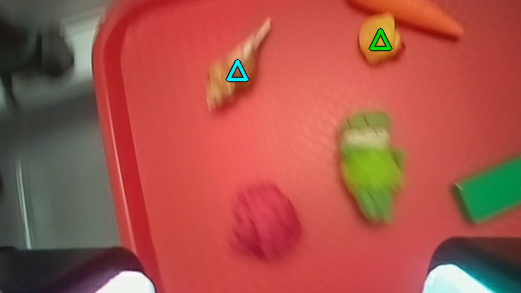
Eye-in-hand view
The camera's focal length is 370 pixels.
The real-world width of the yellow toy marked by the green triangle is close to 30 mm.
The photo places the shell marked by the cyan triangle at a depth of 283 mm.
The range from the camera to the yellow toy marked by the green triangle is 274 mm.
